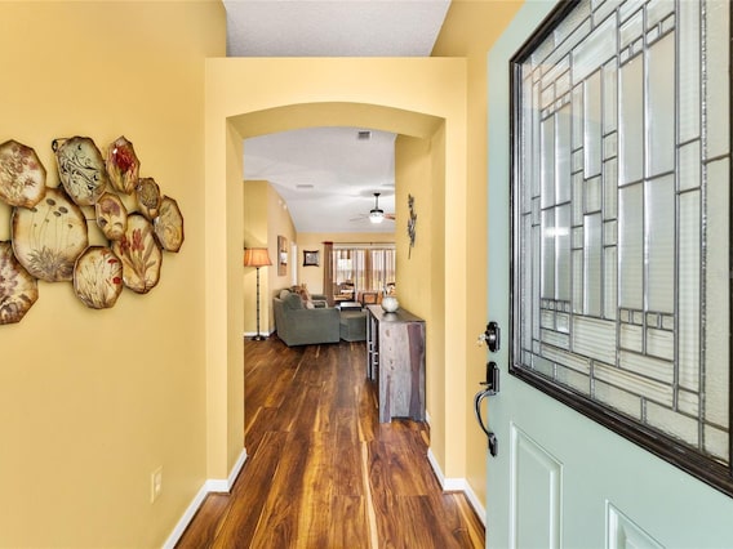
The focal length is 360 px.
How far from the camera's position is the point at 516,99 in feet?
3.42

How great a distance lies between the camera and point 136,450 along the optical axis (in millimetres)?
1287

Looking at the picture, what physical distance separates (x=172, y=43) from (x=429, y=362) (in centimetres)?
249

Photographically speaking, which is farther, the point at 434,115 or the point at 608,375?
the point at 434,115

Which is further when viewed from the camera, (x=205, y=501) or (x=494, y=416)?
(x=205, y=501)

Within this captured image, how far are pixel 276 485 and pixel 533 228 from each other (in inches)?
76.3

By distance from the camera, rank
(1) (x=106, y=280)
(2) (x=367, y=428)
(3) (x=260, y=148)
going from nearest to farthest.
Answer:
(1) (x=106, y=280) < (2) (x=367, y=428) < (3) (x=260, y=148)

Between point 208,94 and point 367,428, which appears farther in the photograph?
point 367,428

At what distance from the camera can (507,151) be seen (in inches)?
43.4

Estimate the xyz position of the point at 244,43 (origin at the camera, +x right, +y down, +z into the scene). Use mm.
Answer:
(-820, -1548, 2355)

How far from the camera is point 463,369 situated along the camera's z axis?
202cm

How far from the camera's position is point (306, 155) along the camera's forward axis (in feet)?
15.1

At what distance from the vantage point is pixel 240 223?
2269 millimetres

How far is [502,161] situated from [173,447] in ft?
5.84

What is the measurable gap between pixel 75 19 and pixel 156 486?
65.4 inches

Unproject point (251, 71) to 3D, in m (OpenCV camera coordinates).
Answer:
(-0.63, -1.11, 1.92)

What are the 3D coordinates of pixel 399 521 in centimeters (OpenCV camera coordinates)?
(16, 123, 179)

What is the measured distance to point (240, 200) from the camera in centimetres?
225

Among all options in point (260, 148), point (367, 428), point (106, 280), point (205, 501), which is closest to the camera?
point (106, 280)

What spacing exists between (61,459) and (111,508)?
1.10ft

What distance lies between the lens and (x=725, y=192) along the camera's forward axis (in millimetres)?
527

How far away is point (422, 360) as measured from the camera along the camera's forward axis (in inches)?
118

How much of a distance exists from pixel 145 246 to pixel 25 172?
522 millimetres
